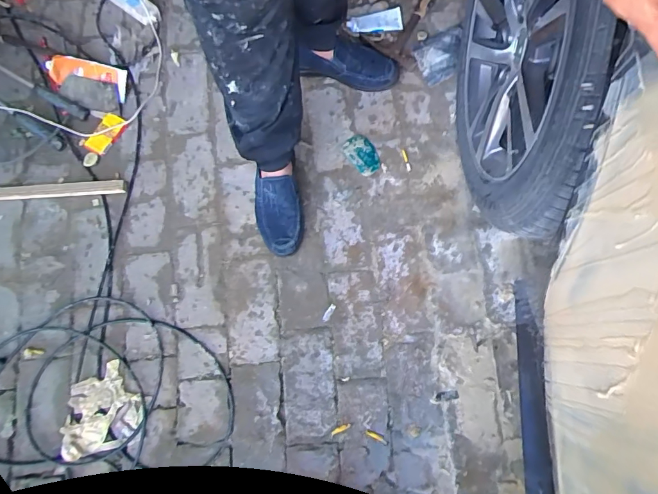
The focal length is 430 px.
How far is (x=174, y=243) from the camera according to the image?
93.4cm

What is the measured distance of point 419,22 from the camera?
1.057 metres

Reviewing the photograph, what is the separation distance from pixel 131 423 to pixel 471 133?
35.81 inches

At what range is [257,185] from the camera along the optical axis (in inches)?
36.11

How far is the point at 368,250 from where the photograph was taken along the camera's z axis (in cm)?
94.5

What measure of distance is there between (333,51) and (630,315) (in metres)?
0.824

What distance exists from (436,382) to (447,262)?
0.252 meters

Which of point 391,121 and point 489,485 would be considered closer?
point 489,485

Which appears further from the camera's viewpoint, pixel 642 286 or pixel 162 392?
pixel 162 392

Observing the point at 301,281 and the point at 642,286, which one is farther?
the point at 301,281

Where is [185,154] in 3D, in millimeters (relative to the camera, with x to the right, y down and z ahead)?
(-335, -216, 992)

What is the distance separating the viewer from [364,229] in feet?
3.129

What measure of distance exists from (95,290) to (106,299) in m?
0.033

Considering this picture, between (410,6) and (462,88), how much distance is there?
11.71 inches

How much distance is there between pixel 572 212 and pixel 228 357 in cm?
70.3

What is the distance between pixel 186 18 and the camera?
1.089 meters

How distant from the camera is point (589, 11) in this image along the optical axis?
1.505ft

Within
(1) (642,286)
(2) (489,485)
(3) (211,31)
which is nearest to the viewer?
(1) (642,286)

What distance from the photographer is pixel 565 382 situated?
0.454 meters

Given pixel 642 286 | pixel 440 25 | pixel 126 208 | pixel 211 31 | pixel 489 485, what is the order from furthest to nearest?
pixel 440 25 → pixel 126 208 → pixel 489 485 → pixel 211 31 → pixel 642 286

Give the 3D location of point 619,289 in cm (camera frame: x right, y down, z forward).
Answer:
(23.9, 3.5, 35.1)

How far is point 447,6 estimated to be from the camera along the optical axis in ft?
3.521

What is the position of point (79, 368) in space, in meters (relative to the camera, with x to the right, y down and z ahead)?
(-0.509, 0.248, 0.868)
